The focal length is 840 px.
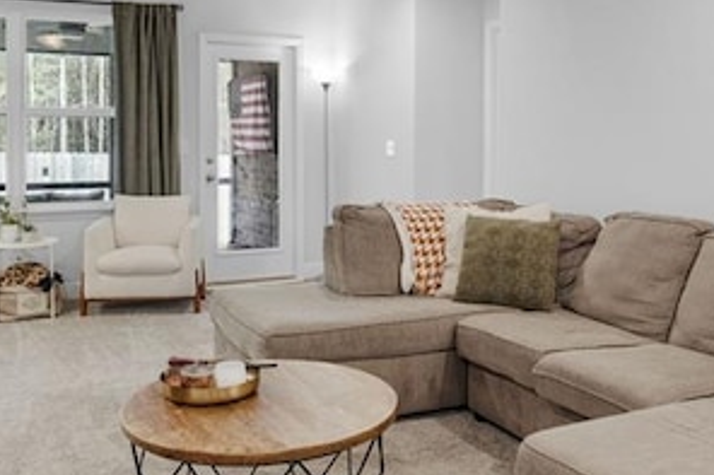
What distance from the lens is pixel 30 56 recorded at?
6.34 metres

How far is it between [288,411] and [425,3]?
4.34m

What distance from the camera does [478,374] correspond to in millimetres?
3738

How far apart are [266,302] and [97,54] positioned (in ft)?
11.7

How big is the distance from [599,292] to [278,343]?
141 centimetres

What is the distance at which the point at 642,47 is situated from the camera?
4.03 metres

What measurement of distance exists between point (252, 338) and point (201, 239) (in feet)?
9.35

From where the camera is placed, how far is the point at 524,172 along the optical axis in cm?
491

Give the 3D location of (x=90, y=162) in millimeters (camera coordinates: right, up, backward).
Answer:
(-2119, 604, -6689)

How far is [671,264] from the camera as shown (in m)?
3.50

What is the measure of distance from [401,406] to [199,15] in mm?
4269

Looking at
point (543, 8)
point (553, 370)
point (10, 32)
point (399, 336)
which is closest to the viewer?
point (553, 370)

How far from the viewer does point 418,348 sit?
12.3 ft

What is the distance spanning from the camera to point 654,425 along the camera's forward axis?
2371 millimetres

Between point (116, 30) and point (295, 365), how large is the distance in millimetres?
4370

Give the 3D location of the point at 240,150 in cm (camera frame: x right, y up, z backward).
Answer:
(-101, 76, -722)

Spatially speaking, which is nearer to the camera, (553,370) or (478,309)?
(553,370)

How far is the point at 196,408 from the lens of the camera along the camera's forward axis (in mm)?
2546

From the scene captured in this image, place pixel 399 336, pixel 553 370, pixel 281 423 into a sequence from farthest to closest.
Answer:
pixel 399 336 > pixel 553 370 > pixel 281 423

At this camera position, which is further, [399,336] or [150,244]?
[150,244]

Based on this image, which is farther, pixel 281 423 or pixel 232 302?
pixel 232 302

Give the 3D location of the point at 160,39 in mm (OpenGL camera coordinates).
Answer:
(-1559, 1571, -6558)

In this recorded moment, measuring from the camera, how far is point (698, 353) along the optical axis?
318 centimetres
